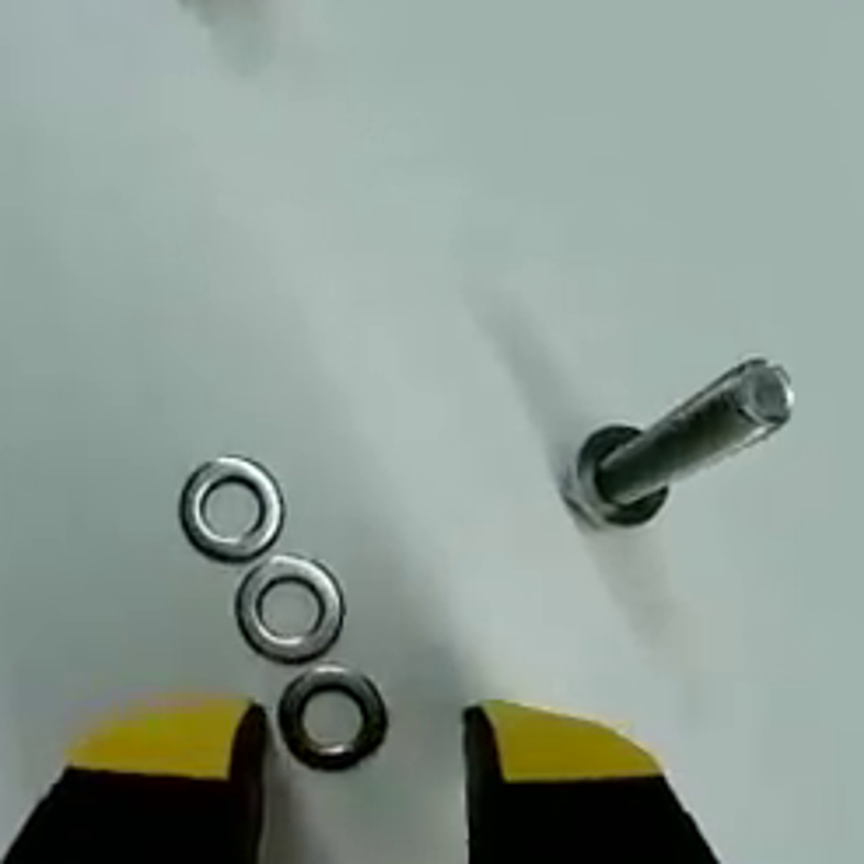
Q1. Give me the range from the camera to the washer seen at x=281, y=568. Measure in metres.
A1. Looks like 0.133 m.

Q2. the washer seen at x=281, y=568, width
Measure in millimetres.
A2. It measures about 19 mm.

